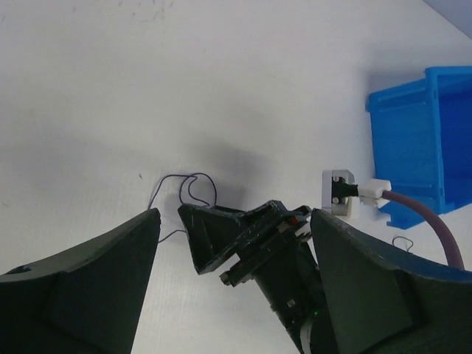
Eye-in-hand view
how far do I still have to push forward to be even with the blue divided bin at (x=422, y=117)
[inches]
Something like 9.6 in.
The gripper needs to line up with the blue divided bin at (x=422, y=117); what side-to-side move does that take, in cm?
Around 26.0 cm right.
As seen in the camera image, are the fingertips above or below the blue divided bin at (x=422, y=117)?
The fingertips appear below the blue divided bin at (x=422, y=117) in the camera image.
